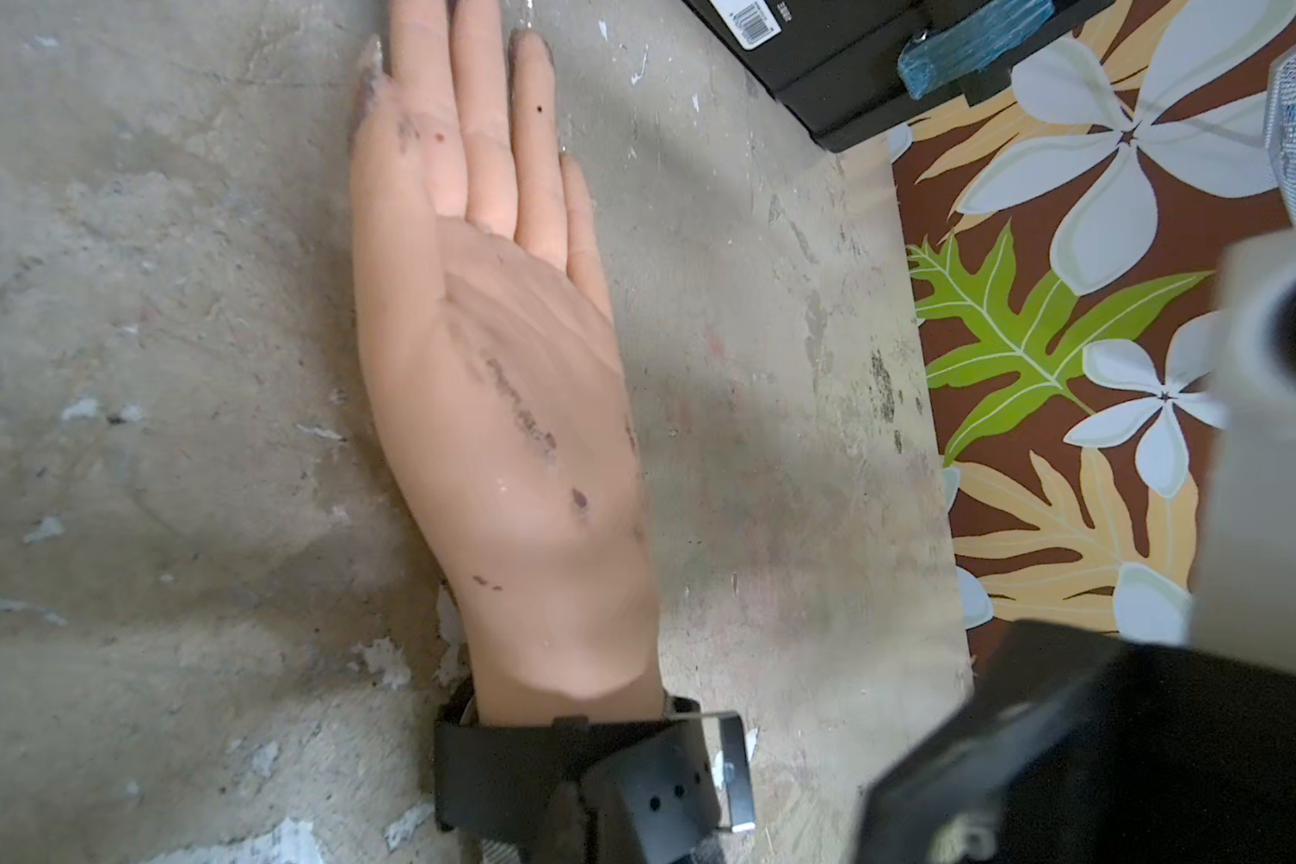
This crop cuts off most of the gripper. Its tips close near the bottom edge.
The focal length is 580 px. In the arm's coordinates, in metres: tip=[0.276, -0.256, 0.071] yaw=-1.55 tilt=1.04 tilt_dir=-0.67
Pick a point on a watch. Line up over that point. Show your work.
Watch: pixel (489, 773)
Spot straight below the gripper: (482, 794)
Offset right in the picture ≈ 0.001 m
Offset up in the picture ≈ 0.004 m
Picture right, in the arm's axes = (cos(yaw), sin(yaw)) = (cos(-1.55), sin(-1.55)) = (0.021, -1.000)
Picture up, in the arm's axes = (-sin(yaw), cos(yaw)) = (1.000, 0.021)
Move = offset right × picture right + offset up × picture up = 0.001 × (0.021, -1.000) + 0.004 × (1.000, 0.021) = (0.004, -0.001) m
Goal = tip + move = (0.276, -0.256) + (0.004, -0.001) = (0.280, -0.257) m
Distance to move = √(0.004² + (-0.001)²) = 0.004 m
Lined up before the move (within 0.02 m)? 0.004 < 0.02, so yes
